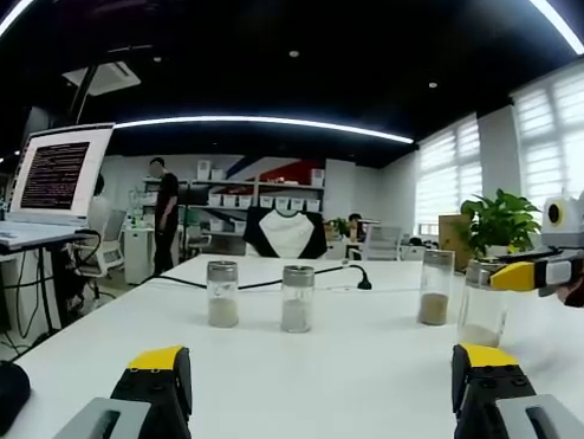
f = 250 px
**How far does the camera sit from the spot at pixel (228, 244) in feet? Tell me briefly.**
Seen from the camera, the spot at pixel (228, 244) lies at a depth of 13.5 feet.

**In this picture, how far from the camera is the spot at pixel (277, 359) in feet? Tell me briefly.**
In camera coordinates, the spot at pixel (277, 359) has a depth of 0.8 feet.

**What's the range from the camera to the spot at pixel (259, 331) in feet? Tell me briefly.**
The z-distance from the camera to the spot at pixel (259, 331) is 1.0 feet.

